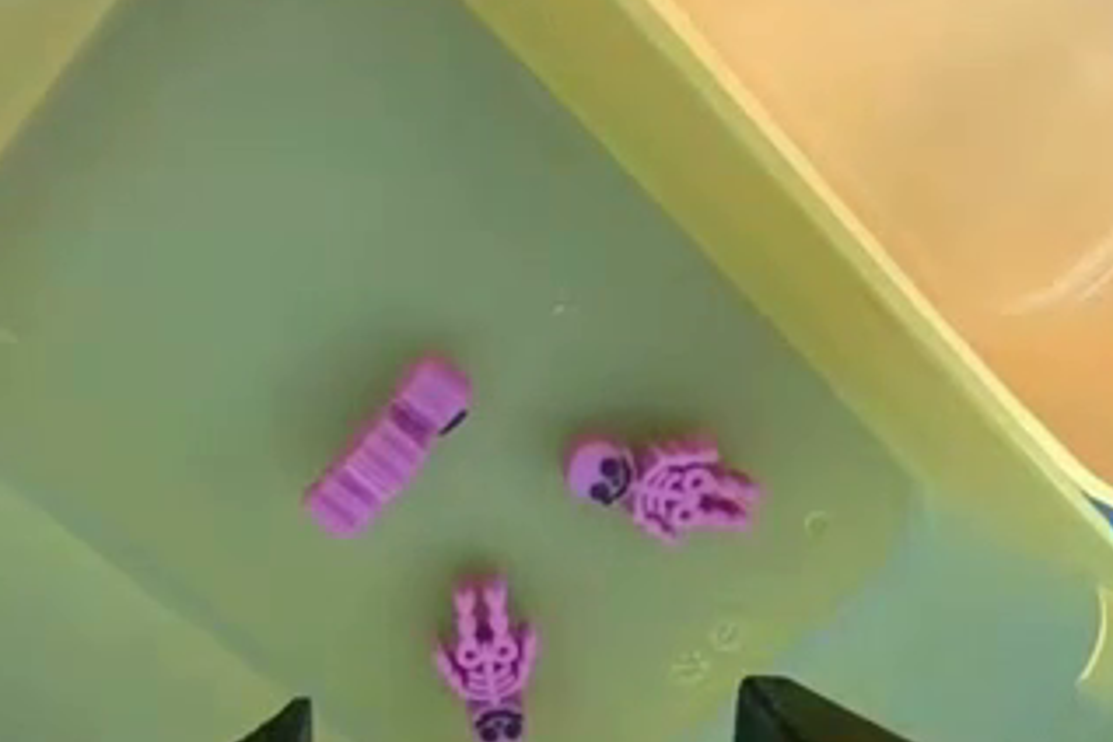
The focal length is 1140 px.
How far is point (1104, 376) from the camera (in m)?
0.179
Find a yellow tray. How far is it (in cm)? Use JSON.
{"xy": [229, 145], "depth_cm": 18.2}
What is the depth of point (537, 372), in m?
0.200
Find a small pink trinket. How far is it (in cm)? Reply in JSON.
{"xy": [488, 663], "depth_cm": 20.9}
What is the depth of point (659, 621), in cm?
22.1
